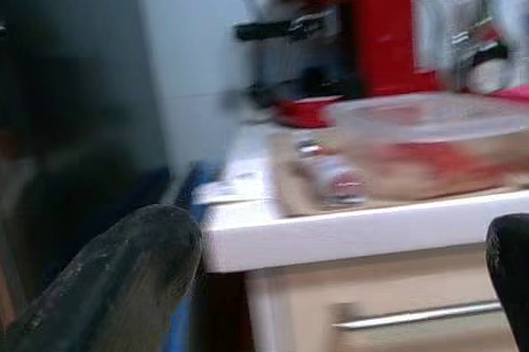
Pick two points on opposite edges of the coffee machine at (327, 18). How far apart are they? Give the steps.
Actual span ≈ 29.1 cm
Endpoints: (237, 36), (418, 0)
Span in pixels = sqrt((418 - 237)^2 + (36 - 0)^2) = 185 px
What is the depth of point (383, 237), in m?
0.36
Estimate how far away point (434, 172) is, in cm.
37.2
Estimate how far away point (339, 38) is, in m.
0.78
